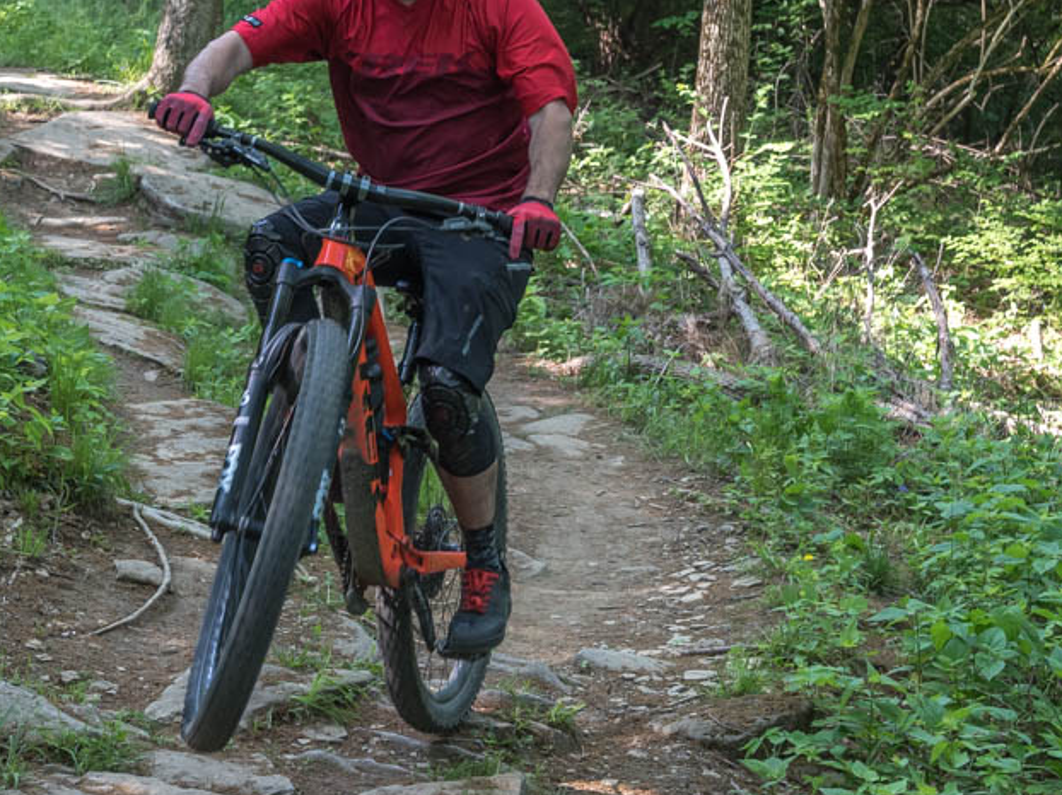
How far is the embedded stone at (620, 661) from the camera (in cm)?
493.0
